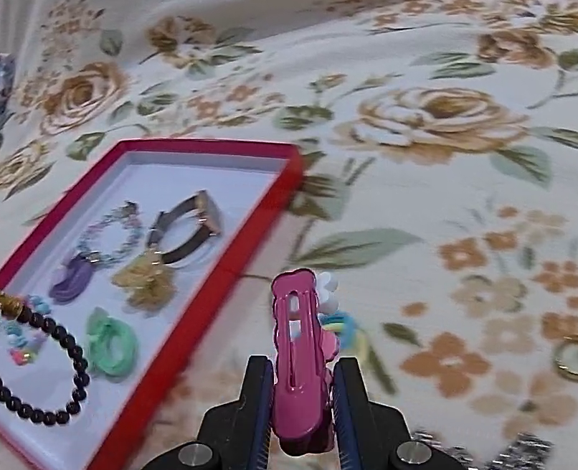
| the floral bedspread at <505, 51> depth | 39.0 cm |
| the red-rimmed tray at <211, 295> depth | 26.2 cm |
| the pink hair clip at <300, 359> depth | 11.8 cm |
| the point at <204, 136> depth | 44.8 cm |
| the point at <391, 400> depth | 19.4 cm |
| the point at <173, 397> depth | 23.0 cm |
